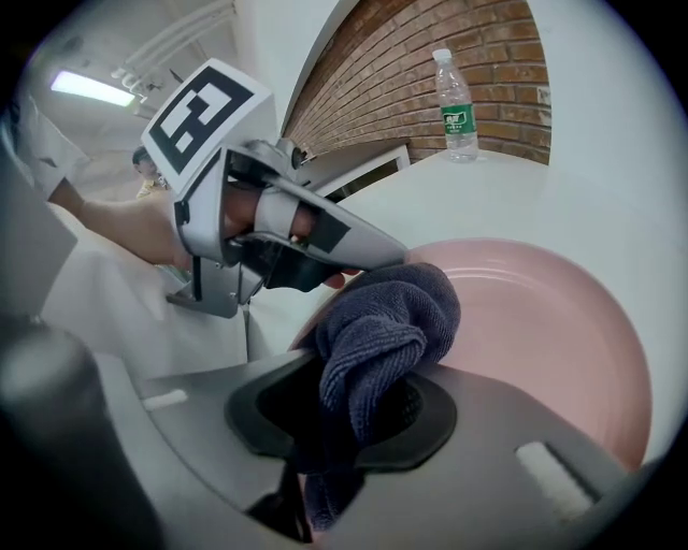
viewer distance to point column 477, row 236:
147 mm
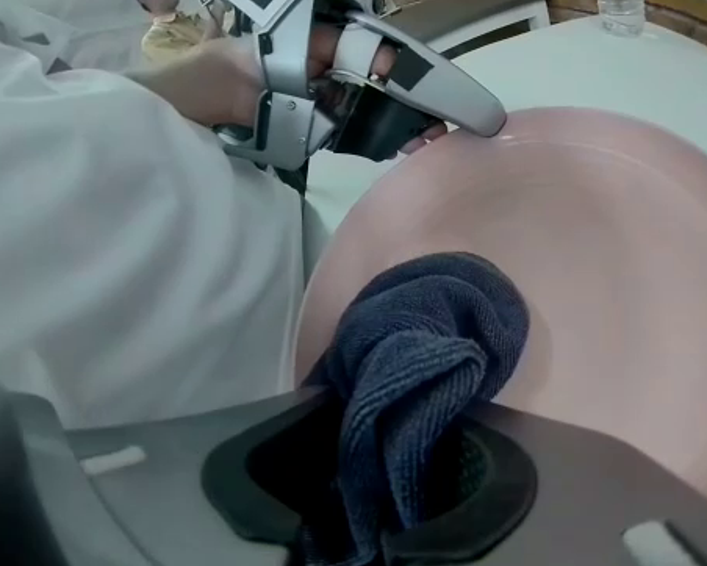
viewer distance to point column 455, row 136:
130 mm
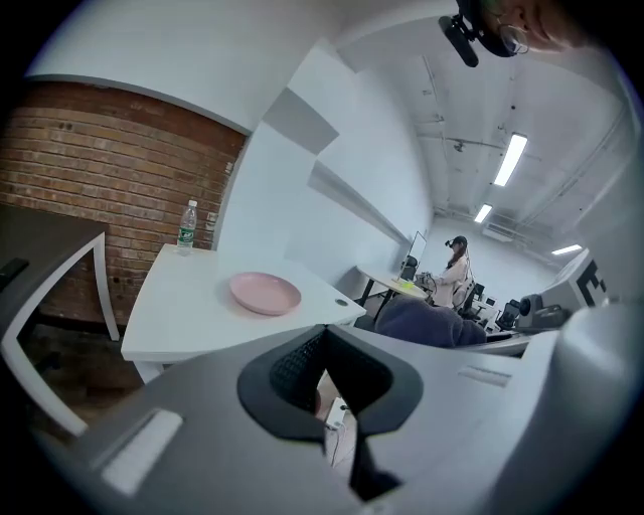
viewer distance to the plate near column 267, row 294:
517 mm
